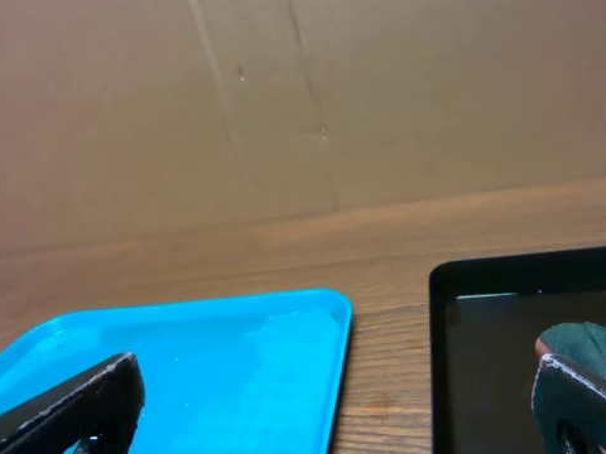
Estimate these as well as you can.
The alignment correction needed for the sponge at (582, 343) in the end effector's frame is 16.5 cm right and 11.5 cm down.
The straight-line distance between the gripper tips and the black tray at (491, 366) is 25.7 cm.
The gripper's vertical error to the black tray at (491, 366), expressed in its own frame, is 15.6 cm down.
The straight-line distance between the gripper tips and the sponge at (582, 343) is 24.8 cm.
